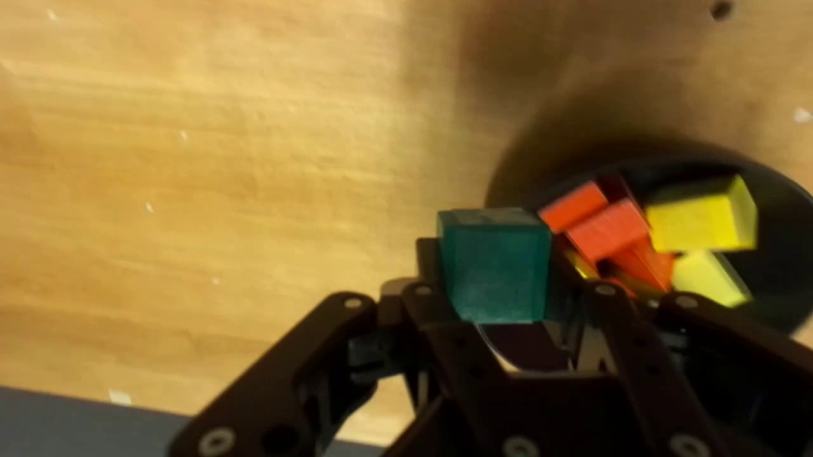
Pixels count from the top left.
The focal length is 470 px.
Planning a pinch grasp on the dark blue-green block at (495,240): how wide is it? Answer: about 1.3 inches
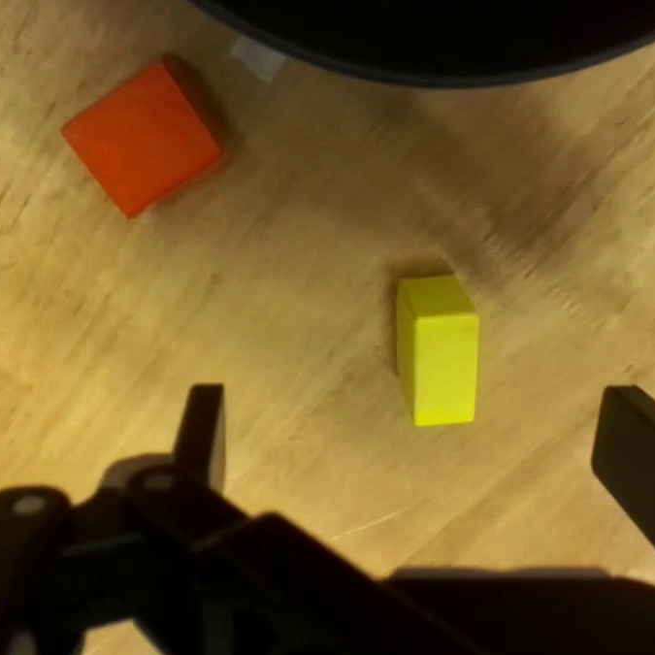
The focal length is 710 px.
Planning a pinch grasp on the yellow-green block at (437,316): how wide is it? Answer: about 0.9 inches
